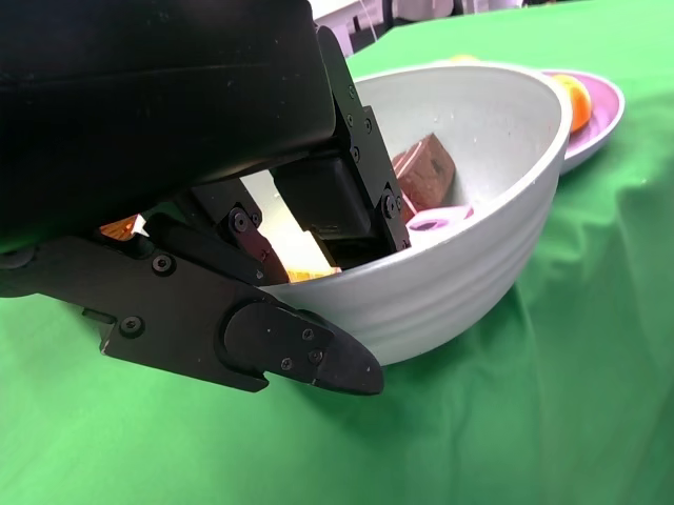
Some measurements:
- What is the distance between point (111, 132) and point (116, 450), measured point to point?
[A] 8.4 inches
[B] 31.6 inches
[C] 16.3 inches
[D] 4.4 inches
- [A]
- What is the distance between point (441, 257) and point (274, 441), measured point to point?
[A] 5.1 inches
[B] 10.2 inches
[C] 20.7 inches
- [A]
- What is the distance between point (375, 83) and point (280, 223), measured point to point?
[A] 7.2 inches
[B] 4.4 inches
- [B]
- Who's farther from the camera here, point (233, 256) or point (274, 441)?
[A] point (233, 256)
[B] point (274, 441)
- [B]
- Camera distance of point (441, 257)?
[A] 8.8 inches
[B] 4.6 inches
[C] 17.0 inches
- [B]
